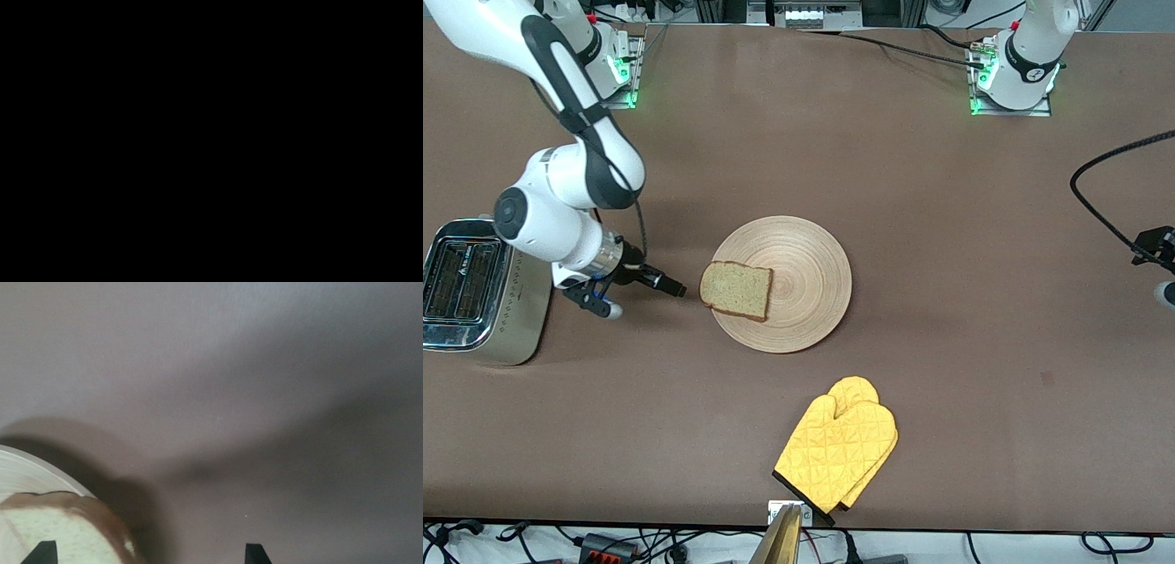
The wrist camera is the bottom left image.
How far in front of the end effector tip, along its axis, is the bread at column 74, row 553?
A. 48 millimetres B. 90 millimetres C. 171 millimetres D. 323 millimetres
B
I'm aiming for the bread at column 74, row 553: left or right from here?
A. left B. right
A
